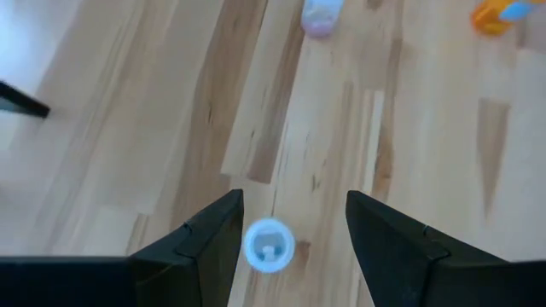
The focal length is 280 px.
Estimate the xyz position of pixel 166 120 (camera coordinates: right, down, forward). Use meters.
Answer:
(-0.096, -0.031, 0.245)

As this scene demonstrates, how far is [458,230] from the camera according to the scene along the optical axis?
0.788 ft

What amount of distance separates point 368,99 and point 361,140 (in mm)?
43

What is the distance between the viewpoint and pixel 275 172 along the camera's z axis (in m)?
0.241

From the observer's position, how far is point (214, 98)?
253 millimetres

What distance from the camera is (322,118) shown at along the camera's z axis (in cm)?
25.7

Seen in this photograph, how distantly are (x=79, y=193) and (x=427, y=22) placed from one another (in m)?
0.374

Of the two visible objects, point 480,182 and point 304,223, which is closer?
point 304,223

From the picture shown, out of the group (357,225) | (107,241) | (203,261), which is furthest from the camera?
(107,241)

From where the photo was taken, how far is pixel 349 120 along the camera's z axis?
0.258 metres

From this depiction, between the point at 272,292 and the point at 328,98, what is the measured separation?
176mm

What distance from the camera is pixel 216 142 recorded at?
0.243 metres

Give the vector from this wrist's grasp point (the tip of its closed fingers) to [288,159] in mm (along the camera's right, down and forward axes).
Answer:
(2, -16, 135)

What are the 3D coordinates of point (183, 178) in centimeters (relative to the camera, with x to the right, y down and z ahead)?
(-7.7, 1.9, 23.4)

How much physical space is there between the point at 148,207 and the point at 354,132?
191 millimetres

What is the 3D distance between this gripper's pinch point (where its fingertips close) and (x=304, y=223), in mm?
129

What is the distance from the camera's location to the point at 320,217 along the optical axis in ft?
0.769

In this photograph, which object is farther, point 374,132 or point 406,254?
point 374,132

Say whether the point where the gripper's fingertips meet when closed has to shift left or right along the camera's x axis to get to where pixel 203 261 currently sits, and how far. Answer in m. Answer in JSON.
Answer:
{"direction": "left", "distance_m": 0.026}

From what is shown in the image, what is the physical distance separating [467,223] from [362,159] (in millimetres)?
109

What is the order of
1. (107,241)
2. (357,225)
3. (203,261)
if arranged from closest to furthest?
(203,261) < (357,225) < (107,241)

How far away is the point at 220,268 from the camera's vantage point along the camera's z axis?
0.074m

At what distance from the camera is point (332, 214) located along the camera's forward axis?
23.6 cm

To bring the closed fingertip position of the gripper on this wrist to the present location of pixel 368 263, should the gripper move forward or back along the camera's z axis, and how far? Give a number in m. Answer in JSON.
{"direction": "back", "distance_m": 0.023}

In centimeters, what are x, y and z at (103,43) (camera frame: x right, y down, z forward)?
(-16.2, -10.6, 25.8)

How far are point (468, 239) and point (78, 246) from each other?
32.5 centimetres

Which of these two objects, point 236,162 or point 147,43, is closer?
point 236,162
